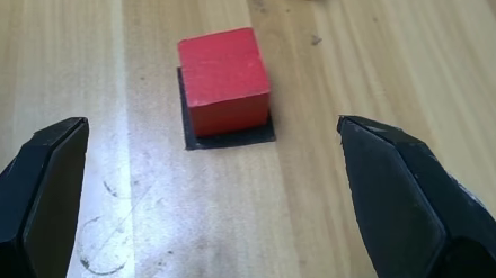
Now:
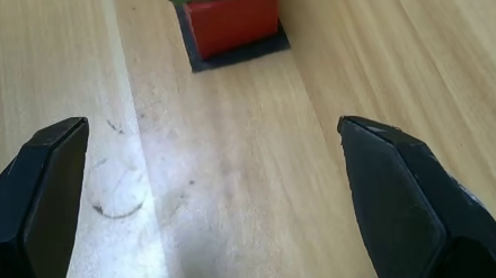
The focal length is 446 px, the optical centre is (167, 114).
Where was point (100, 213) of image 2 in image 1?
[86, 267]
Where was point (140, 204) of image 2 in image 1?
[122, 265]
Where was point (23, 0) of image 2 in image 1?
[43, 54]
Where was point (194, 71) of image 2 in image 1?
[187, 148]
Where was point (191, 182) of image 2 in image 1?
[169, 252]
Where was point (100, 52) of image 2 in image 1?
[106, 116]
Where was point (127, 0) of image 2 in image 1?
[137, 70]
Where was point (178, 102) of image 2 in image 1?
[169, 176]
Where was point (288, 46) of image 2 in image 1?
[273, 139]
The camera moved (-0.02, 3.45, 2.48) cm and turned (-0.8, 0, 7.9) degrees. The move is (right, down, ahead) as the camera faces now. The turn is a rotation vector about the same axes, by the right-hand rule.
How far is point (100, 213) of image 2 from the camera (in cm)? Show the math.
Match in image 1: (86, 267)
Lens distortion: small
With the camera's turn undone = (86, 267) rotated by (0.8, 0, -7.9) degrees = (108, 270)
Shift in y = 270 - 213 = 57 px
Pixels from centre = 270 - 114 = 156 px
Depth = (focal length * move down - pixels from centre * move ahead) / shift = (446 * 3.45 - 156 * 2.48) / 57 = (1538.7 - 386.88) / 57 = 1151.82 / 57 = 20.2 cm
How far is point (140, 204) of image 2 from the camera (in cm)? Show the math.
Match in image 1: (122, 265)
Lens distortion: small
With the camera's turn undone = (122, 265) rotated by (0.8, 0, -7.9) degrees = (143, 263)
Shift in y = 263 - 204 = 59 px
Pixels from centre = 263 - 114 = 149 px
Depth = (focal length * move down - pixels from centre * move ahead) / shift = (446 * 3.45 - 149 * 2.48) / 59 = (1538.7 - 369.52) / 59 = 1169.18 / 59 = 19.8 cm
